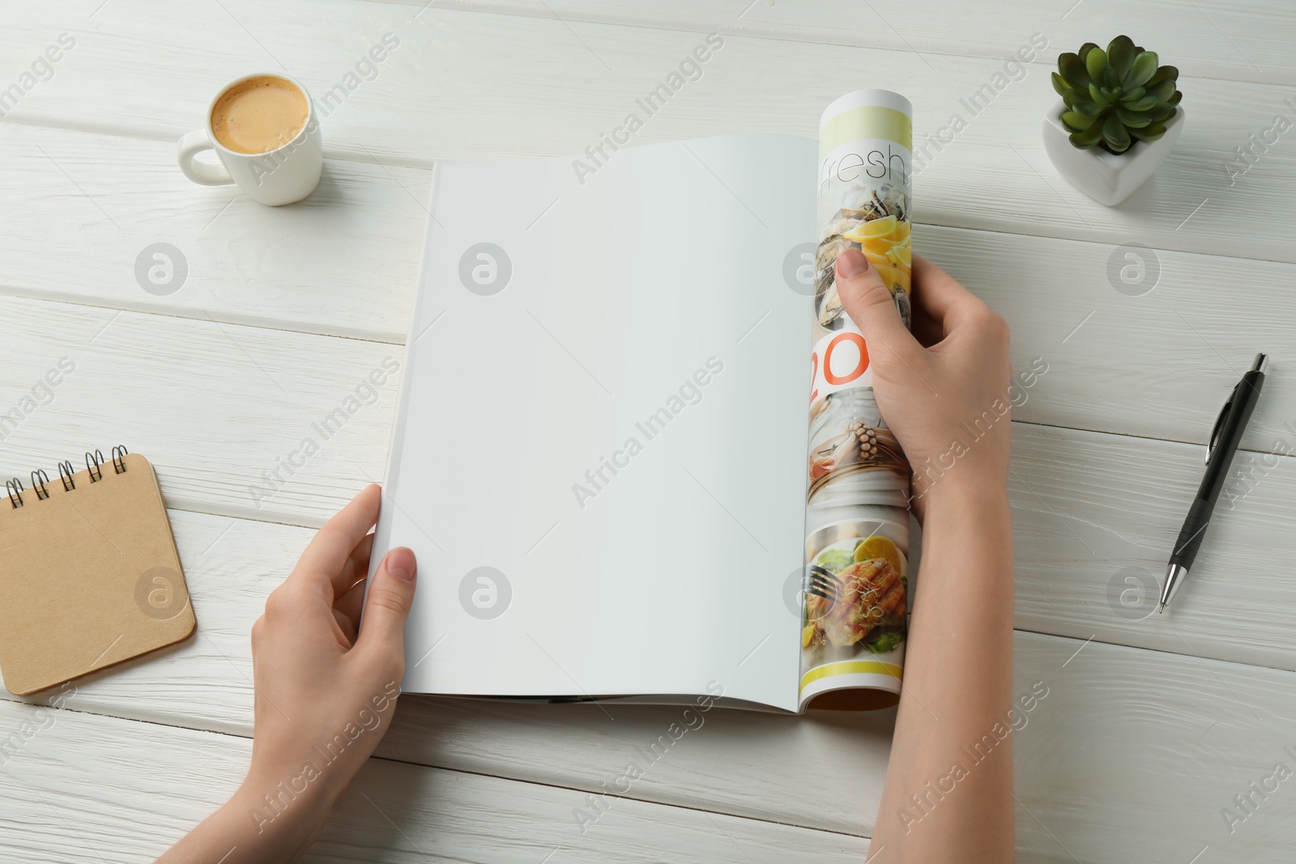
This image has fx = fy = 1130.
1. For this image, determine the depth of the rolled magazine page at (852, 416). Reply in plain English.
Roughly 53 cm.
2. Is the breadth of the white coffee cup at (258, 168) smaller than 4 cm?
no
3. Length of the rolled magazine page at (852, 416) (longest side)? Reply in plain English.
I'd put the rolled magazine page at (852, 416) at 28 cm.
